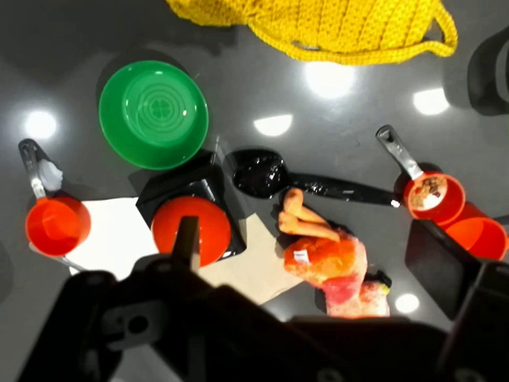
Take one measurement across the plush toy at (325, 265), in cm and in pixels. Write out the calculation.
True span ≈ 8.1 cm
Edges: (308, 282), (355, 237)
Apparent span = √((355 − 308)² + (282 − 237)²) = 65 px
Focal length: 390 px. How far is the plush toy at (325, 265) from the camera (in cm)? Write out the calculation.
Depth = focal length × true span ÷ apparent span = 390 × 8.1 ÷ 65 = 48.6 cm
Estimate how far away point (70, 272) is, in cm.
57.1
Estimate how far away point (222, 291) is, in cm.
9.6
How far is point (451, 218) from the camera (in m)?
0.477
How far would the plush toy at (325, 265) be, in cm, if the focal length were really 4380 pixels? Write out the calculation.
Depth = focal length × true span ÷ apparent span = 4380 × 8.1 ÷ 65 = 545.8 cm
